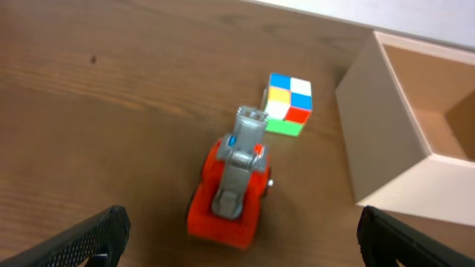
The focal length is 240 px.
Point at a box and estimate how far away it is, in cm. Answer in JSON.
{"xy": [404, 99], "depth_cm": 21.4}
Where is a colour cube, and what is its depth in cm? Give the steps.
Pixel: (287, 93)
Opposite edges: (281, 133), (293, 77)
Size in the image = √((293 - 281)² + (133 - 77)²) = 57 px
Actual size ≈ 6.8 cm
Distance from the camera = focal length · actual size / size in the image = 240 · 6.8 / 57 = 28.6 cm
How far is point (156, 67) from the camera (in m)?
0.339
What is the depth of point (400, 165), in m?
0.202
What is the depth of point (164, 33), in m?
0.393
